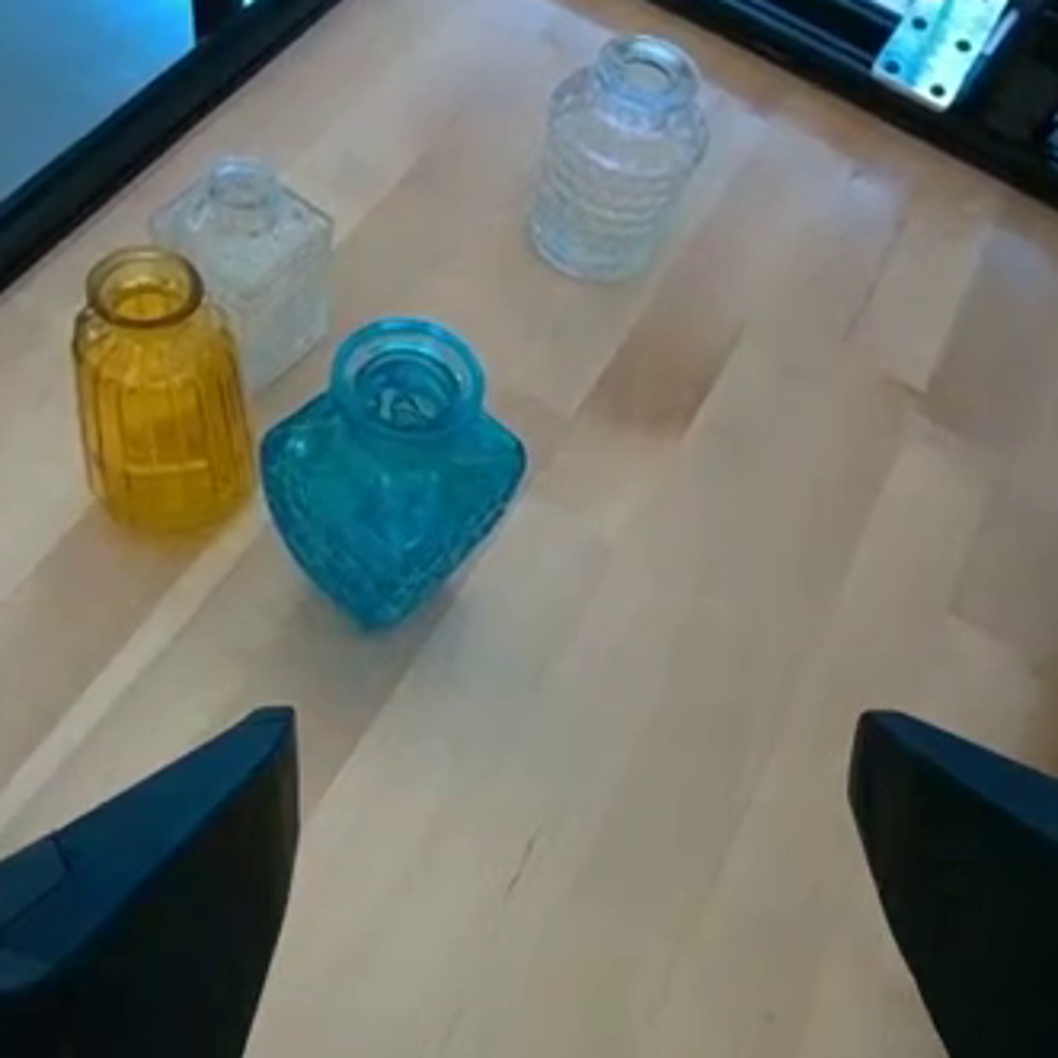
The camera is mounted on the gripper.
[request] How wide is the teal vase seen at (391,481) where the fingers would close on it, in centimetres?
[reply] Probably around 7.6 cm.
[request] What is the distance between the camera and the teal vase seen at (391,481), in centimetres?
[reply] The depth is 32.8 cm.
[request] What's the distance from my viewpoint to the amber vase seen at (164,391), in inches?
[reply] Maybe 13.8 in.
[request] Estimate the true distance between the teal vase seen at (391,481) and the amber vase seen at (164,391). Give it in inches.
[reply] approx 3.5 in
